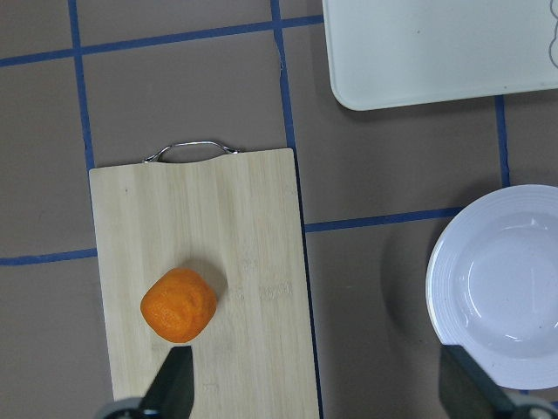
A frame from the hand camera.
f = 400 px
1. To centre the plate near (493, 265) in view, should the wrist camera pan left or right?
right
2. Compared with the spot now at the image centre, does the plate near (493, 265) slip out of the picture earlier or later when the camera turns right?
later
